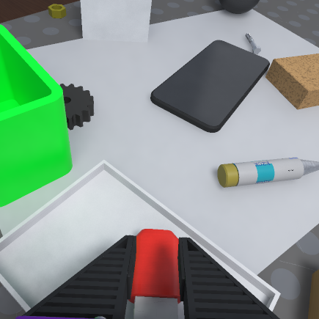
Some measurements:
### Which is nearer to us in this shot, the marker near x=266, y=171 or the point at x=111, y=103?
The marker near x=266, y=171.

### Which is nearer to us in this shot, the phone near x=210, y=85 or the point at x=147, y=185?
The point at x=147, y=185.

### Which is nearer to us in this shot, the block near x=115, y=1 or the plug near x=156, y=276?
The plug.

### Which is nearer to us in this shot, the bolt near x=255, y=47 or the box near x=318, y=78?
The box.

### Which is nearer to us in this shot, the bin near x=14, y=136 or the gear near x=77, y=105?
The bin.

### Which is nearer to us in this shot, the point at x=227, y=17 or the point at x=306, y=184?
The point at x=306, y=184.

### From the camera, how far is the point at x=288, y=82?
32.2 centimetres.

### The point at x=103, y=157 is less than 50 centimetres from camera, true? (Y/N)
Y.

